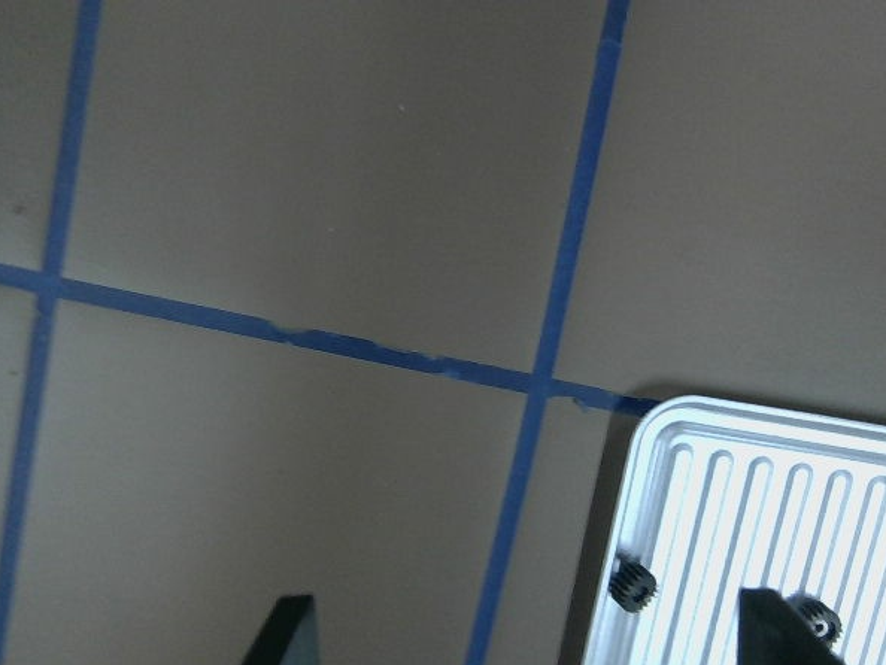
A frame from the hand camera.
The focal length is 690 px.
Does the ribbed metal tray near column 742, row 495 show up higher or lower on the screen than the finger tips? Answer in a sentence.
In the 2D image, the ribbed metal tray near column 742, row 495 appears higher than the finger tips.
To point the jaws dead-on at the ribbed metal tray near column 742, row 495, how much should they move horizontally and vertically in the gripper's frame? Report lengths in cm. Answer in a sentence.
In the tool frame, pointing the fingers straight at the ribbed metal tray near column 742, row 495 calls for a shift of 12.2 cm right and 3.1 cm down.
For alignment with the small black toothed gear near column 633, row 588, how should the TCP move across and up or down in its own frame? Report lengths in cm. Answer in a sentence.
To center the small black toothed gear near column 633, row 588 on the tool axis, the gripper moves 6.5 cm right and 7.2 cm down.
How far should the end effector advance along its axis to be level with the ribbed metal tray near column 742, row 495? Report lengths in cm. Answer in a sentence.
Depth-wise, along the approach, the ribbed metal tray near column 742, row 495 lies in front of the fingers by 18.3 cm.
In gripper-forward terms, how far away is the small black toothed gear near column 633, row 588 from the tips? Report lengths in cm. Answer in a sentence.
Moving straight along its axis, the tool tip reaches the level of the small black toothed gear near column 633, row 588 after 16.6 cm.
